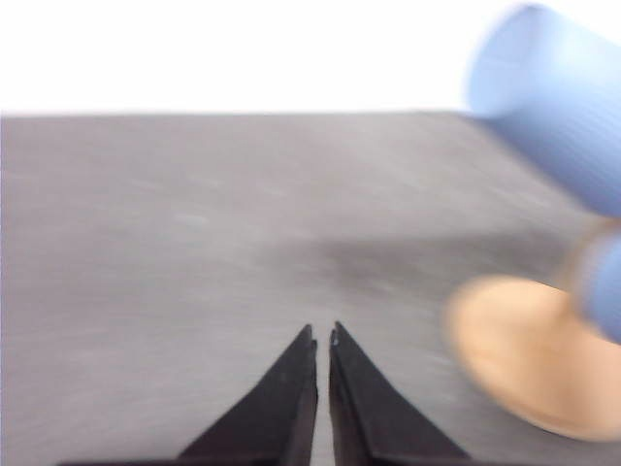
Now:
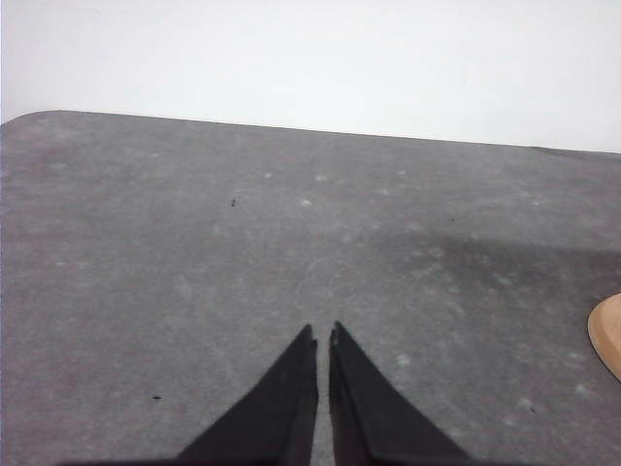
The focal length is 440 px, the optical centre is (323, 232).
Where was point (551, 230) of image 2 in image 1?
[428, 217]
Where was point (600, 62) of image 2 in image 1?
[471, 28]
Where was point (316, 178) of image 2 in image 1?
[207, 184]
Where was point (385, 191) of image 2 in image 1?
[278, 192]
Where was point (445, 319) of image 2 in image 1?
hidden
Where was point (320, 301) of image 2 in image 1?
[218, 344]
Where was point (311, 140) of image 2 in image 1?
[199, 131]
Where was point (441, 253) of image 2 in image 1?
[331, 263]
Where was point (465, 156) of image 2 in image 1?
[354, 134]
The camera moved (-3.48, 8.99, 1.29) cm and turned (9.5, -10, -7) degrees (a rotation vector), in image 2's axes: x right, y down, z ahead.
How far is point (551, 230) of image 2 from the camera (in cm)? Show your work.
Same point in image 1: (428, 217)
Lens distortion: small
Without the rotation = (428, 217) rotated by (-9.5, 10, 7) degrees = (512, 310)
Disparity in y = 310 − 230 = 80 px
Pixels from centre = 310 − 232 = 78 px
Depth = (focal length × move down − pixels from centre × move ahead) / disparity = (440 × 8.99 − 78 × 1.29) / 80 = (3955.6 − 100.62) / 80 = 3854.98 / 80 = 48.2 cm
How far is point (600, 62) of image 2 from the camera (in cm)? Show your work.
Same point in image 1: (471, 28)
Lens distortion: small
Without the rotation = (471, 28) rotated by (-9.5, 10, 7) degrees = (571, 123)
Disparity in y = 123 − 62 = 61 px
Pixels from centre = 123 − 232 = -109 px
Depth = (focal length × move down − pixels from centre × move ahead) / disparity = (440 × 8.99 − (-109) × 1.29) / 61 = (3955.6 − (-140.61)) / 61 = 4096.21 / 61 = 67.2 cm
